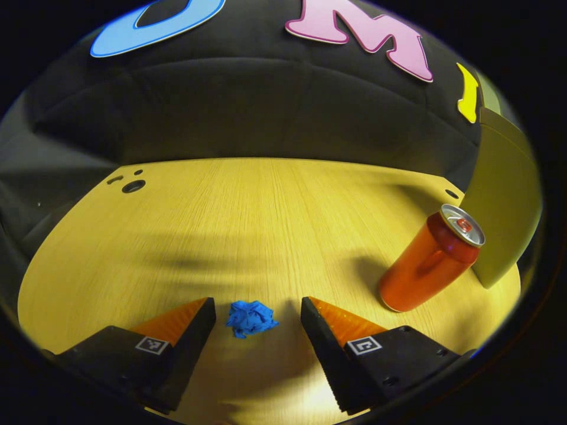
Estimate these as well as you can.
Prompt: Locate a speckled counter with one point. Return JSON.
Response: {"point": null}

Prompt: Find the distance between the counter near (255, 224) and the camera. [cm] Return JSON.
Response: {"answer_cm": 24}

Prompt: Say whether the point at (378, 266) sits closer to the lens than the point at (185, 191) does. Return JSON.
Response: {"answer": true}

